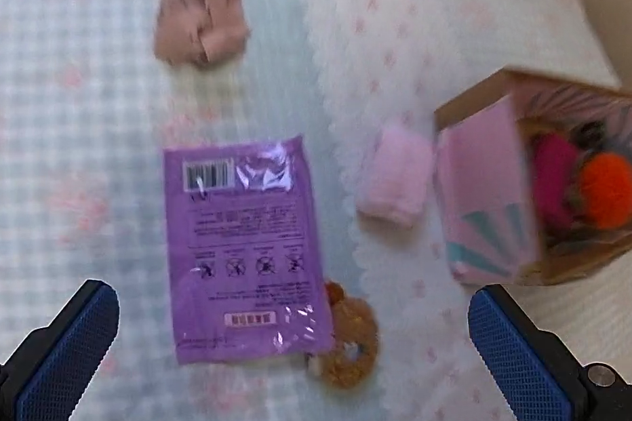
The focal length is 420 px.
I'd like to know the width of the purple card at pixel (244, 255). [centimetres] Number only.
9.8
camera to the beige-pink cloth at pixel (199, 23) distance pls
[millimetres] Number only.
268
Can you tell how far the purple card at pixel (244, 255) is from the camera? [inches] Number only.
10.4
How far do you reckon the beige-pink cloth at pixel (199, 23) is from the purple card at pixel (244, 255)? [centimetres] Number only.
16.0
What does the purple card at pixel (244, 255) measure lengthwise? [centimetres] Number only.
14.4
